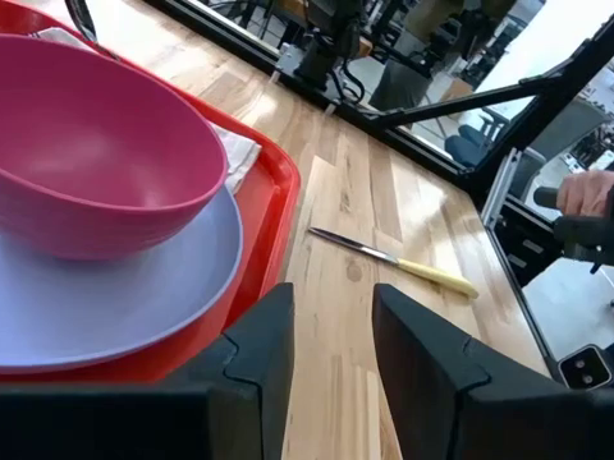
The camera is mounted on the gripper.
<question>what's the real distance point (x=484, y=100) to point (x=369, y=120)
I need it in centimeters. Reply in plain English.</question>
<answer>The segment joining point (x=484, y=100) and point (x=369, y=120) has a length of 19.9 centimeters.</answer>
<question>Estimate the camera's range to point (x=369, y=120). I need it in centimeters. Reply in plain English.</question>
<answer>The distance from the camera to point (x=369, y=120) is 75.7 centimeters.</answer>
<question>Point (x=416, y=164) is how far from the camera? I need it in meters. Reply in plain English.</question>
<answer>Point (x=416, y=164) has a depth from the camera of 0.782 meters.</answer>
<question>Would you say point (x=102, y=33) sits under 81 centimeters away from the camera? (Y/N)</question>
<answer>Y</answer>
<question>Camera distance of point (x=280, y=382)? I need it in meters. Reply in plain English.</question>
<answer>The depth of point (x=280, y=382) is 0.081 meters.</answer>
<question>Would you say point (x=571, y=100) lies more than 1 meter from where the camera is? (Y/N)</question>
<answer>N</answer>
